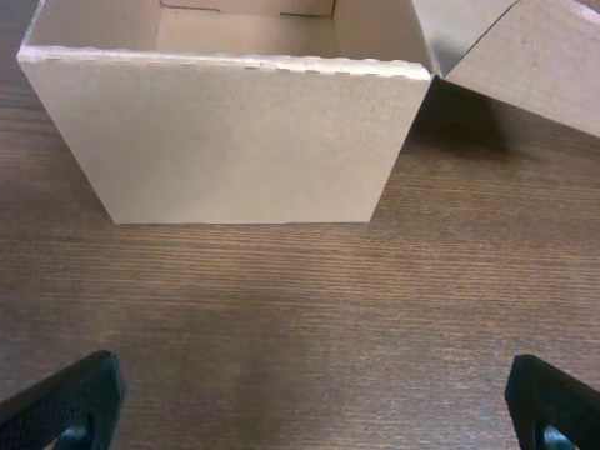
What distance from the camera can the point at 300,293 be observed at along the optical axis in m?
0.200

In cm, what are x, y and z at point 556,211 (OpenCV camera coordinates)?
(15.6, -0.8, 23.9)

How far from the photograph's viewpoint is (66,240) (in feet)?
0.671

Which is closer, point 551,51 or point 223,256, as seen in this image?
point 551,51

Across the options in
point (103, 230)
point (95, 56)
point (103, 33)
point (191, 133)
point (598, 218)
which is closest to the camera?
point (95, 56)

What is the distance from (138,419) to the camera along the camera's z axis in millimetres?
166

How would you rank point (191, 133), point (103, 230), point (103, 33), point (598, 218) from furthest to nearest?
point (598, 218) → point (103, 230) → point (103, 33) → point (191, 133)

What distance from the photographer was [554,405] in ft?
0.246

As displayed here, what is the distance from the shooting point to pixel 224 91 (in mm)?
138

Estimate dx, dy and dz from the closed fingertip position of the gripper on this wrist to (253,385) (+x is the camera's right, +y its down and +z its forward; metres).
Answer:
(-0.024, 0.035, 0.081)

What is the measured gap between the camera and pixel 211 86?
0.446ft

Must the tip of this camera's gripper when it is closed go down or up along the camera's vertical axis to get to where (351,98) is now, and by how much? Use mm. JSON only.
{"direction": "up", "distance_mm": 79}

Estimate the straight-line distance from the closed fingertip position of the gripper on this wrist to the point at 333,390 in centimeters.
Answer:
9.1

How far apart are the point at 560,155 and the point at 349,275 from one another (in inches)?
6.95

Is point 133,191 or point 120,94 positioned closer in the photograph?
point 120,94

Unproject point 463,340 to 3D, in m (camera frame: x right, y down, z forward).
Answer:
(0.079, 0.056, 0.193)

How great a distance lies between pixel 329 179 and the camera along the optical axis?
0.184 m

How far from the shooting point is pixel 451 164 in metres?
0.251

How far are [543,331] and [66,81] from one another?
9.07 inches

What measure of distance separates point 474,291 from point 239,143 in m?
0.140

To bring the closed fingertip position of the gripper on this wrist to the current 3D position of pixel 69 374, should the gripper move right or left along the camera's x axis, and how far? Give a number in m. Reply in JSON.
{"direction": "left", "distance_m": 0.048}

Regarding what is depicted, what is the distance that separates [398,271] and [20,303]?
0.179 m

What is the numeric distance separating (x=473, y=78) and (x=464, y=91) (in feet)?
0.549

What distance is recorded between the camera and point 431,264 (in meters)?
0.213

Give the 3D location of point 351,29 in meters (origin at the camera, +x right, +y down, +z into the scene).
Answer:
(0.034, -0.126, 0.259)

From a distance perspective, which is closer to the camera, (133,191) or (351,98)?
(351,98)

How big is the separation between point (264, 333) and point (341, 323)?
0.121ft
